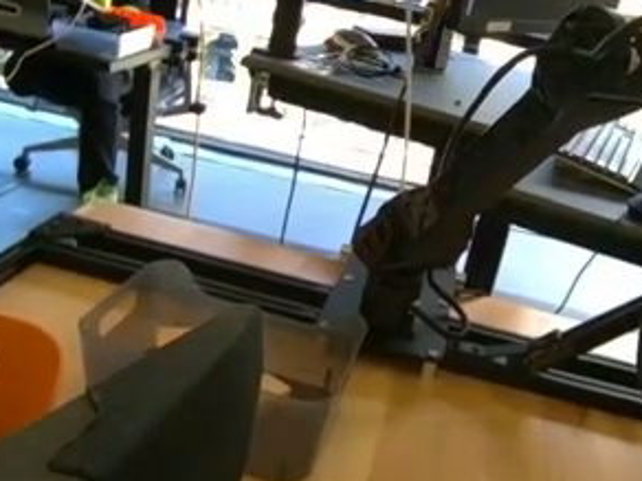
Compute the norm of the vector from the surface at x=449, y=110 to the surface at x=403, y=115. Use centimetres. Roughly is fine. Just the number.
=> 7
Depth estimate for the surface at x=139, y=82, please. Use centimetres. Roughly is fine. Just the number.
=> 232
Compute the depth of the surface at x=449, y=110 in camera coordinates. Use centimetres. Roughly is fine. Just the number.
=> 108
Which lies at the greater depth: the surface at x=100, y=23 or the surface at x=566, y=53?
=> surface at x=100, y=23
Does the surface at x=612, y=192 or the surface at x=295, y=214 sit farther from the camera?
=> surface at x=295, y=214
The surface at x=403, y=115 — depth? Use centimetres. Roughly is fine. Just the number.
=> 109
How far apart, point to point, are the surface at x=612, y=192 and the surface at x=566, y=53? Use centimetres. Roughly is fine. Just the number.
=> 73
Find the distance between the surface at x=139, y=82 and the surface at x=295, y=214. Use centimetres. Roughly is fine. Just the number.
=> 93
